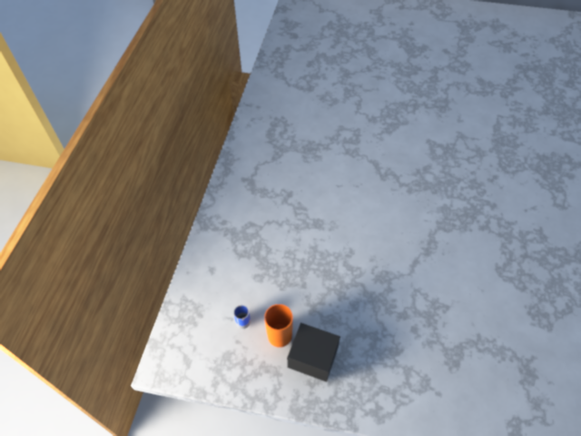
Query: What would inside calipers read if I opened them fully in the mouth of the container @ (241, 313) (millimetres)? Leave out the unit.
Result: 31
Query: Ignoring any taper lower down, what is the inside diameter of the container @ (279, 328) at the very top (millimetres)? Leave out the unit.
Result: 55
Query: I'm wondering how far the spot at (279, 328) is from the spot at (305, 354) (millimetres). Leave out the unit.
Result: 117
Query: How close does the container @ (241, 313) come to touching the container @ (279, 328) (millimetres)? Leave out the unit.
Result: 44
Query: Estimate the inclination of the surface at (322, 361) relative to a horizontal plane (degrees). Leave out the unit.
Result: 0
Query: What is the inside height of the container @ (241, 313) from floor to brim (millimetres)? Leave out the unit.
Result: 50
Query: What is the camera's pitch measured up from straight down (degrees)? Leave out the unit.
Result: 35
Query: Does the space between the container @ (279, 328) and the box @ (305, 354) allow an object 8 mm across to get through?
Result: Yep
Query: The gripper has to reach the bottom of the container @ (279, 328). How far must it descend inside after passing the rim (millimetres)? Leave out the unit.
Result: 97
